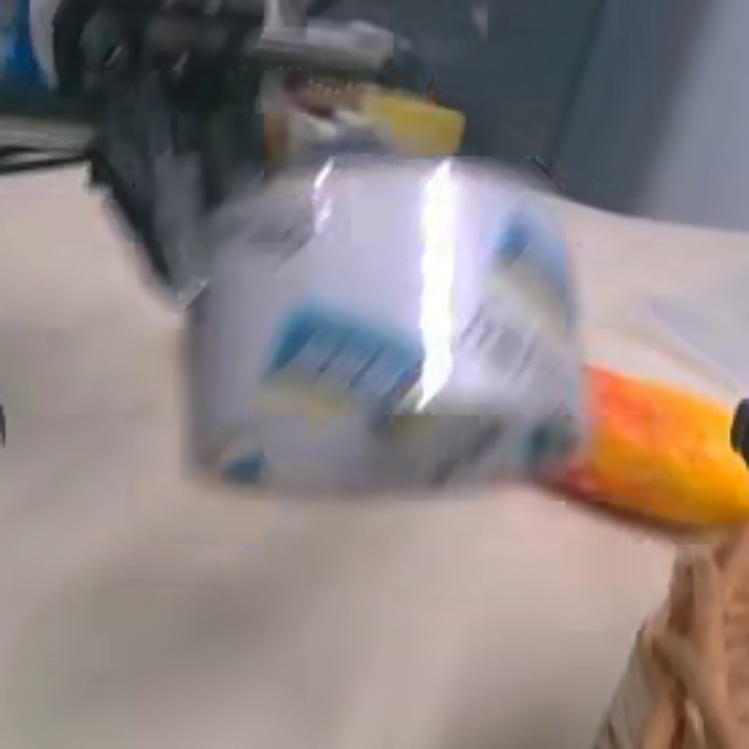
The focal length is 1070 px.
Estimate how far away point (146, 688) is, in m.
0.283
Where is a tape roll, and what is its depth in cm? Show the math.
Location: (381, 324)
Endpoints: (191, 331), (576, 316)
Size in pixels = √((576 − 191)² + (331 − 316)²) = 385 px
True size ≈ 7.3 cm
Distance from the camera = focal length × true size ÷ size in pixels = 1070 × 7.3 ÷ 385 = 20.3 cm
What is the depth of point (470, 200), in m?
0.198
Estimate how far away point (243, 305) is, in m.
0.198
